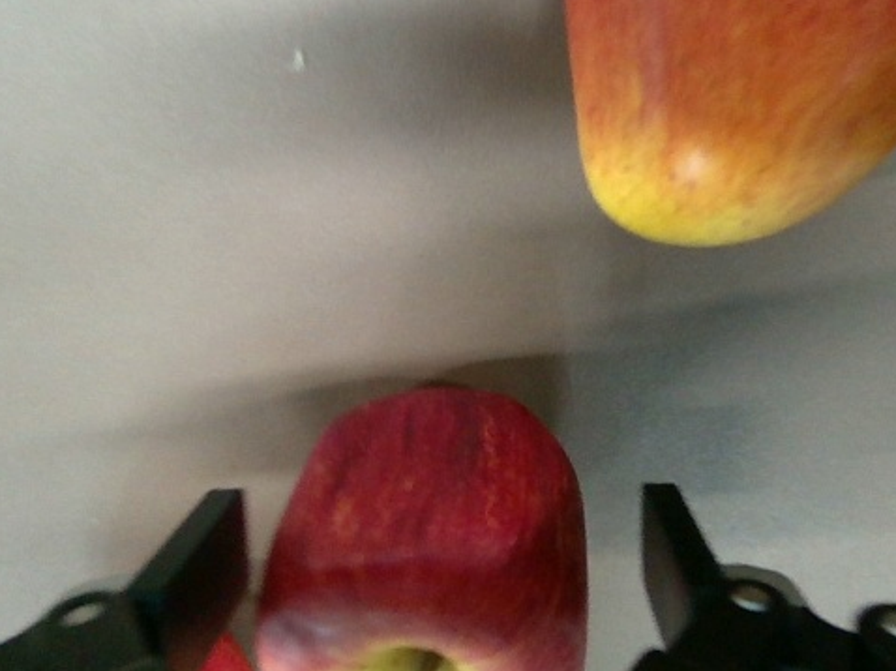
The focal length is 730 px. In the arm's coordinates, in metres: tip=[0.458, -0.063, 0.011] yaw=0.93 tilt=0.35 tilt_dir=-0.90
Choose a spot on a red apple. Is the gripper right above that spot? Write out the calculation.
Red apple: at (424, 535)
Going straight down, the gripper lands at: (447, 507)
Offset right in the image ≈ 0.001 m
Offset up in the image ≈ 0.025 m (measured in the arm's xy plane; from this camera angle, the point appears below the landing spot)
Image right, in the arm's axes = (cos(yaw), sin(yaw)) = (cos(0.93), sin(0.93)) = (0.598, 0.802)
Image up, in the arm's axes = (-sin(yaw), cos(yaw)) = (-0.802, 0.598)
Move = offset right × image right + offset up × image up = 0.001 × (0.598, 0.802) + 0.025 × (-0.802, 0.598) = (-0.019, 0.016) m
Target = tip + move = (0.458, -0.063) + (-0.019, 0.016) = (0.439, -0.047) m
Length of the move = √((-0.019)² + 0.016²) = 0.025 m
Lined up (within 0.02 m)? 0.025 ≥ 0.02, so no
